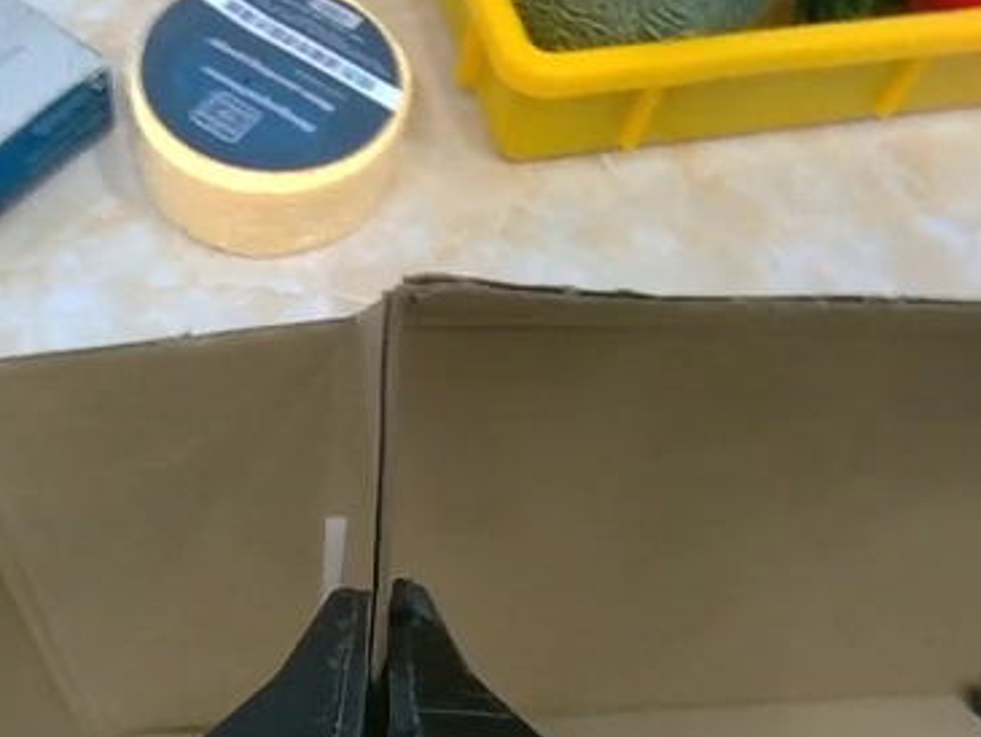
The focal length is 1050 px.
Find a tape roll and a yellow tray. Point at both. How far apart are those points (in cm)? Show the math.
Tape roll: pixel (267, 87), depth ≈ 37.6 cm
Yellow tray: pixel (770, 79), depth ≈ 40.9 cm
Difference across the image ≈ 19.4 cm
Depth difference = 40.9 − 37.6 = 3.3 cm
Total distance = √(difference across the image² + depth difference²) = √(19.4² + 3.3²) = 19.7 cm
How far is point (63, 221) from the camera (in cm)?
38.7
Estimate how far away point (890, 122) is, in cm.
46.6
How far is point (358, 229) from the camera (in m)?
0.40
